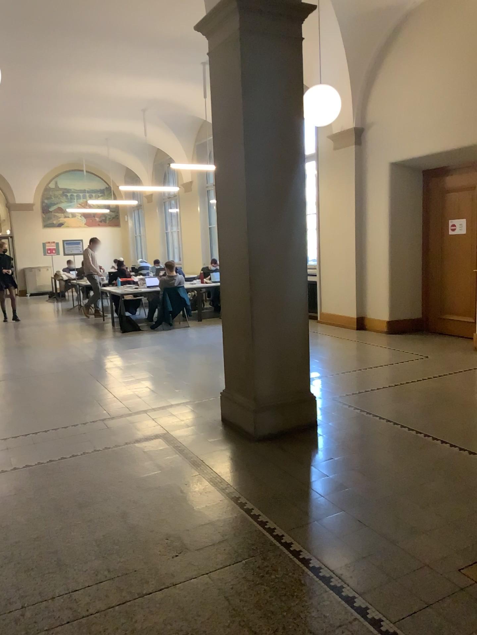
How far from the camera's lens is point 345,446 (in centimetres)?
390

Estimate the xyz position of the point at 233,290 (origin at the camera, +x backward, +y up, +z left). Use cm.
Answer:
(-415, 16, 3)

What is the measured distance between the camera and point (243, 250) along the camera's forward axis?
4066 mm

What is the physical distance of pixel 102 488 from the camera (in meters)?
3.41

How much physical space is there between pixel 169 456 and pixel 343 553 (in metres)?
1.65

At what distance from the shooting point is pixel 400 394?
4.97 meters

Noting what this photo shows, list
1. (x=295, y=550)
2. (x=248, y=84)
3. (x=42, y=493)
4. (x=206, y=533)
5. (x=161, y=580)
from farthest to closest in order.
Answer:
(x=248, y=84), (x=42, y=493), (x=206, y=533), (x=295, y=550), (x=161, y=580)

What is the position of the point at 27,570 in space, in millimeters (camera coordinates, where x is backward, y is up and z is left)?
(-2576, -1274, 1028)

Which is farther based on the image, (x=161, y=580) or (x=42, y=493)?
(x=42, y=493)

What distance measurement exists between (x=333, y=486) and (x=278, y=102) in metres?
2.79

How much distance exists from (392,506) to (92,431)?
2.57 meters

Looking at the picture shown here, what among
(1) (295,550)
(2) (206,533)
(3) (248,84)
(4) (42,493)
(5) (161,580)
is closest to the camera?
(5) (161,580)

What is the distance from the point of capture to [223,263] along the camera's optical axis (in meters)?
4.13

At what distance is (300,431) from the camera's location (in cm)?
425

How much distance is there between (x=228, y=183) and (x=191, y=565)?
2623 millimetres

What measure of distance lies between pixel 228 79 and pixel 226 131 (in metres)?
0.37

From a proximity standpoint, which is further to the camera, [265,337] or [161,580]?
[265,337]

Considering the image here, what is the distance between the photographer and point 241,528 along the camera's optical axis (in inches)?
113

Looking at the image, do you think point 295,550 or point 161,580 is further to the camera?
point 295,550

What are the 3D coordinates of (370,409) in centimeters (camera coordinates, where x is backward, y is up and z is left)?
(-463, -87, -117)

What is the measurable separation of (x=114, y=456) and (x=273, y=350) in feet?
4.77

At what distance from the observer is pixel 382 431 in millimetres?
4137

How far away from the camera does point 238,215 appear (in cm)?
398
